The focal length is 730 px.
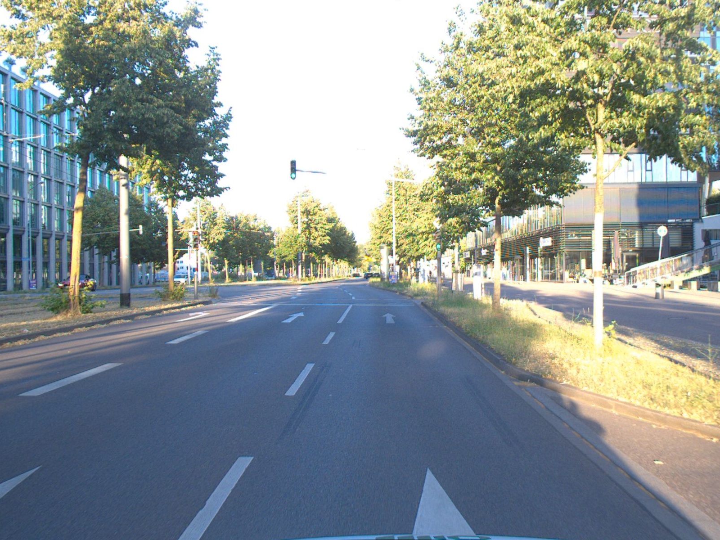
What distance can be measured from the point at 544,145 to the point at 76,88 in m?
14.0

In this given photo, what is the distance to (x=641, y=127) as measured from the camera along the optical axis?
35.3 feet

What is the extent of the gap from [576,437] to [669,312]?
18820 mm

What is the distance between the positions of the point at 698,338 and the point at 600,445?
35.8 feet

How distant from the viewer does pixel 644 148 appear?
12.0 metres

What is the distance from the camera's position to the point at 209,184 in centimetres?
3301

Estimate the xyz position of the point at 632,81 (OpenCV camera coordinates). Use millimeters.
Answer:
(4278, -2812, 11186)

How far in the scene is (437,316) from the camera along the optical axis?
903 inches

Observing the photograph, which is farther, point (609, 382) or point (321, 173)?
point (321, 173)

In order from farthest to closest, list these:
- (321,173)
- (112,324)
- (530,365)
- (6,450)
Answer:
(321,173)
(112,324)
(530,365)
(6,450)

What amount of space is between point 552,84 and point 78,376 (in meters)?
7.86

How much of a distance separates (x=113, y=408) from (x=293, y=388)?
2.25 m

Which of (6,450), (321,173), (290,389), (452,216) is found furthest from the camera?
(321,173)

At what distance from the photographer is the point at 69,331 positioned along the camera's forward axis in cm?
1702

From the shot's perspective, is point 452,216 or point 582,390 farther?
point 452,216

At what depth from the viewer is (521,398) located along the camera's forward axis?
856 cm

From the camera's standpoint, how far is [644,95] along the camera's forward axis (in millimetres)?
10290

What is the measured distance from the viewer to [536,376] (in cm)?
979

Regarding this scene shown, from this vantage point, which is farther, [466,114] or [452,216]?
[452,216]

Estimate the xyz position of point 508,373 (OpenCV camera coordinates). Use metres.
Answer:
(2.20, 1.46, 10.70)

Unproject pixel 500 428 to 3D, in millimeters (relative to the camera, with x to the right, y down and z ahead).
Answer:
(1355, 1459, 6983)

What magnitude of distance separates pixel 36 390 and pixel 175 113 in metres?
14.1

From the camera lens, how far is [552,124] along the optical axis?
11343mm
